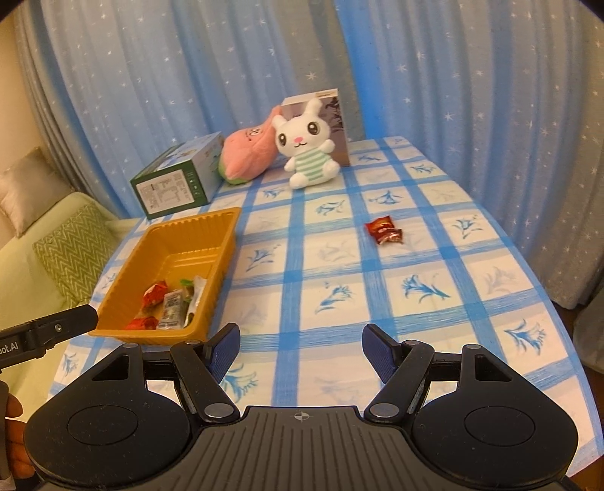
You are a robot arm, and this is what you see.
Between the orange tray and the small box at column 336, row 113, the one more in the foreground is the orange tray.
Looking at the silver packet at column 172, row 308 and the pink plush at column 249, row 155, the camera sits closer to the silver packet.
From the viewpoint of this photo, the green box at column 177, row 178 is 62.5 centimeters away.
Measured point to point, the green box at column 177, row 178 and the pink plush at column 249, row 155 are 18.6 centimeters apart.
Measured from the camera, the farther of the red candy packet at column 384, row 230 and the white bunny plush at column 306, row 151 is the white bunny plush.
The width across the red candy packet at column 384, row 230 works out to 5.2 centimeters.
